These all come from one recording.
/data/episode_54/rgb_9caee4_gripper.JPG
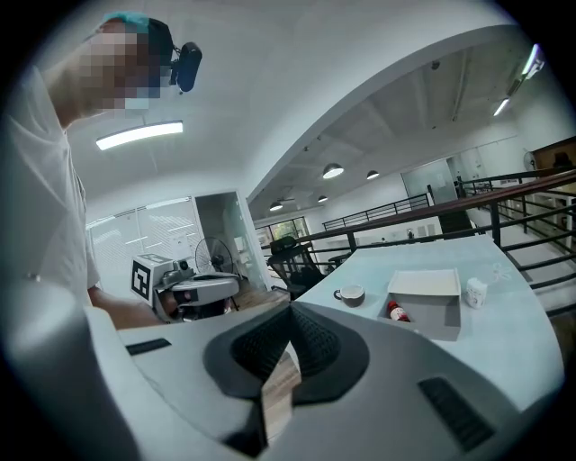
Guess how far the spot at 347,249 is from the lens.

Approximately 1.4 metres.

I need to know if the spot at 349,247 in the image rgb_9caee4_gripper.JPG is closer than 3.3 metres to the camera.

Yes.

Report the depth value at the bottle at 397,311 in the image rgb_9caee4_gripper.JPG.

Approximately 0.3 metres.

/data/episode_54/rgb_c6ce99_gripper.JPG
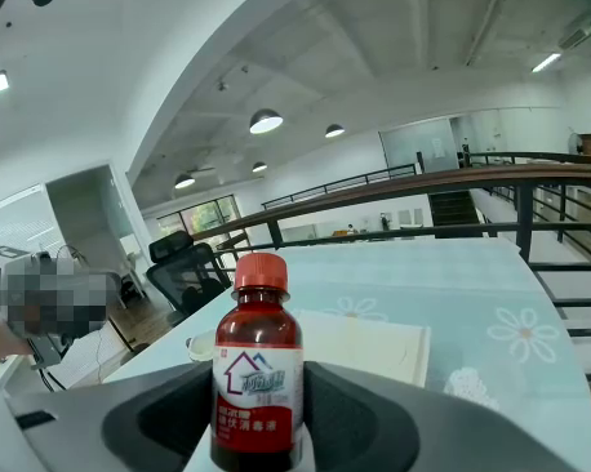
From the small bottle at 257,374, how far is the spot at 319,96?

Approximately 6.2 metres.

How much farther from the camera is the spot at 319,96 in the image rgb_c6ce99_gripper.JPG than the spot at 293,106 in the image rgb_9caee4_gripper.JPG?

3.5 metres.

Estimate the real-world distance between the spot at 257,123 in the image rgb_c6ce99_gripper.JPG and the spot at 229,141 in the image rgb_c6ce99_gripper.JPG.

Approximately 3.3 metres.

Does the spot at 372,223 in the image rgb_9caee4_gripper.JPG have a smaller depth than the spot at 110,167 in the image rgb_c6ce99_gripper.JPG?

Yes.

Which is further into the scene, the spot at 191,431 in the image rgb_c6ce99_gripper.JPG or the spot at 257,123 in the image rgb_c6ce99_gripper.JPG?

The spot at 257,123 in the image rgb_c6ce99_gripper.JPG.

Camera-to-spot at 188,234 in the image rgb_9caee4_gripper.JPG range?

Approximately 2.2 metres.

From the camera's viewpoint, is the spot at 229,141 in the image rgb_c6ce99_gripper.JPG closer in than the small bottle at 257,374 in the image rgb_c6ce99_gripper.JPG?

No.

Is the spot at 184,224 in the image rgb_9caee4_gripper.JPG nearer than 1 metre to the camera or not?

No.

